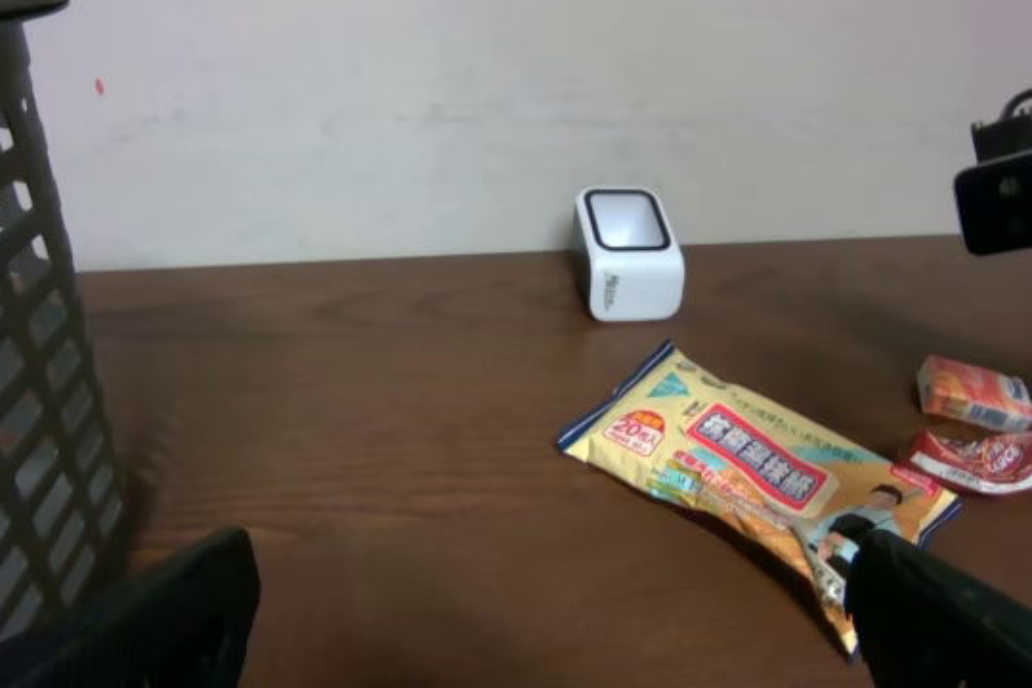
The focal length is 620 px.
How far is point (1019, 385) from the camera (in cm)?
49.6
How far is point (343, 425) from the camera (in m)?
0.435
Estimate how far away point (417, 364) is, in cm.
50.1
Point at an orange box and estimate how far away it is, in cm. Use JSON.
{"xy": [973, 394], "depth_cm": 48.0}
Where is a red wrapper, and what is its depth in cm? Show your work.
Position in the image: (1004, 465)
Edges: (1004, 433), (1004, 493)
Size in pixels = 493 - 433 = 60 px
Real size ≈ 4.1 cm
Depth = focal length · real size / size in pixels = 620 · 4.1 / 60 = 42.4 cm
